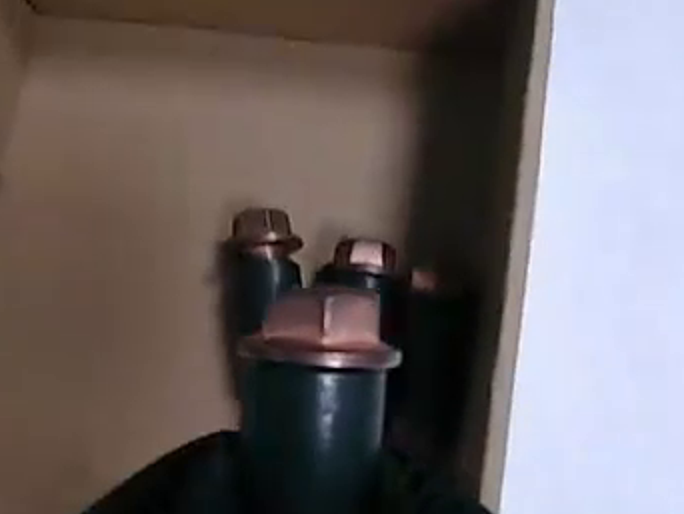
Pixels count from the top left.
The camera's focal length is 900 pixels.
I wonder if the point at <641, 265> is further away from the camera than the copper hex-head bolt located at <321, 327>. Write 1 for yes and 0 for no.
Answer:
1
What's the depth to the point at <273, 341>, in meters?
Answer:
Somewhere near 0.126 meters.
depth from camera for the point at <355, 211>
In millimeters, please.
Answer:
Maybe 253 millimeters.
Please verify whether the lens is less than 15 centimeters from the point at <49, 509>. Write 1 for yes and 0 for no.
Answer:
0
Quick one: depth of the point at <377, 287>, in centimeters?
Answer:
Approximately 23.0 centimeters.
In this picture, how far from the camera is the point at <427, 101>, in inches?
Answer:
Looks like 10.3 inches.
